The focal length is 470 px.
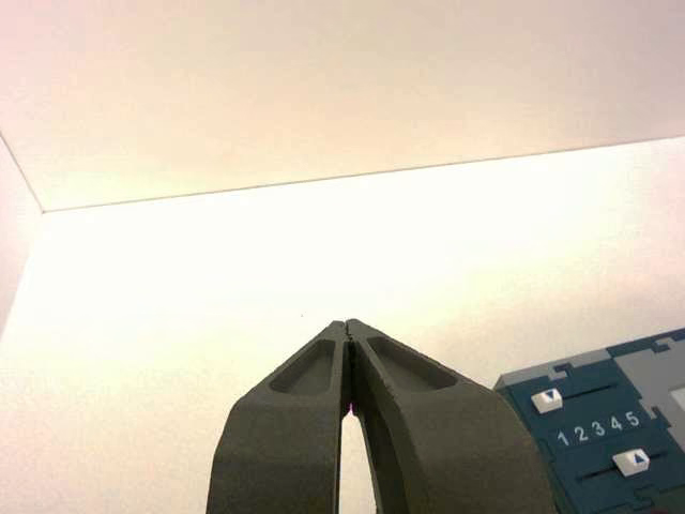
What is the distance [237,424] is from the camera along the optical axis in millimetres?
76

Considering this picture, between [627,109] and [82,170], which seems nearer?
[82,170]

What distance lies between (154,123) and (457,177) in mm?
429

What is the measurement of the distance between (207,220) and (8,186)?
0.801 ft

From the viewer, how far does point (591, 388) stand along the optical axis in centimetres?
38.3

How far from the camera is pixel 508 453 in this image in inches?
2.82

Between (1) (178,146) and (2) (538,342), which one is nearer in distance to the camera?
(2) (538,342)

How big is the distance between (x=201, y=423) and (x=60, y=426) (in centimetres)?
13.8

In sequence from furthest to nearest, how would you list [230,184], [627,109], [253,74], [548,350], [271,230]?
[627,109] > [230,184] > [271,230] > [253,74] > [548,350]

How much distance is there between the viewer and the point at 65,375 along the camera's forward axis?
46.6cm

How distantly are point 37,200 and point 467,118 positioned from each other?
24.10 inches

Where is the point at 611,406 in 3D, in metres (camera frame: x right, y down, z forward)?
(0.211, 0.118, 0.374)

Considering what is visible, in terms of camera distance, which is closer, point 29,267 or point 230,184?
point 29,267

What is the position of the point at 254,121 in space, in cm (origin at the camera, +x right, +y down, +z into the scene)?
(-11.6, -17.8, 60.2)

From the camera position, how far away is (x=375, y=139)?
2.177 feet

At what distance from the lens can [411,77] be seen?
0.607 meters

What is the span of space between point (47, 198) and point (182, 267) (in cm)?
23.3

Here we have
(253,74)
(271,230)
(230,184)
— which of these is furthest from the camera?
(230,184)

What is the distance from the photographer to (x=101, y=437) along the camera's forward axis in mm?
426

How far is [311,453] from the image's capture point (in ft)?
0.231

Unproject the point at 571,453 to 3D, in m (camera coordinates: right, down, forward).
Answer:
(0.167, 0.145, 0.348)

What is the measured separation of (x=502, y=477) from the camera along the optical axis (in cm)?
7.1

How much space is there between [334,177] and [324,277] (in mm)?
193
